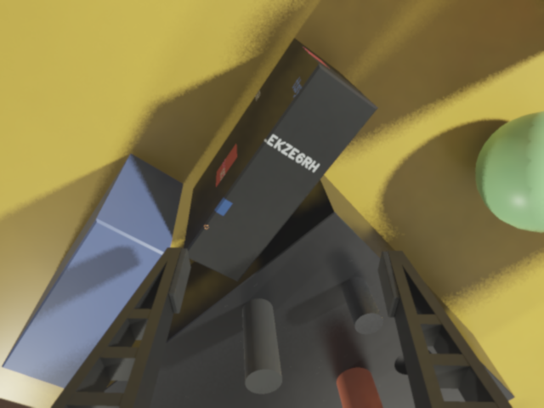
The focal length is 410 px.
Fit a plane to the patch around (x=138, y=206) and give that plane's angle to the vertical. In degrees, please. 0
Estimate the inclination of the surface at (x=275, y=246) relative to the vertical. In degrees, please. 0
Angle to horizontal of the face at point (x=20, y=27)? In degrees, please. 0
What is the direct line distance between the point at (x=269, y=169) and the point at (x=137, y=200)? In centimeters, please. 6
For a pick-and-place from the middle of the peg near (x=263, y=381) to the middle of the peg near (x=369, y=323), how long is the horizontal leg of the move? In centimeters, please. 5
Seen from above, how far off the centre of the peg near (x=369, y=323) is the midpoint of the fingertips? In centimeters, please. 6
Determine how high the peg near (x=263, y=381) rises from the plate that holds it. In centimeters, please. 4
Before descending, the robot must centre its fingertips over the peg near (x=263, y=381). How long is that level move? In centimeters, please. 6
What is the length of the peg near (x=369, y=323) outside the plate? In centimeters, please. 2
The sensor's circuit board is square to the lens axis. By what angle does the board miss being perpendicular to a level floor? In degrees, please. 60
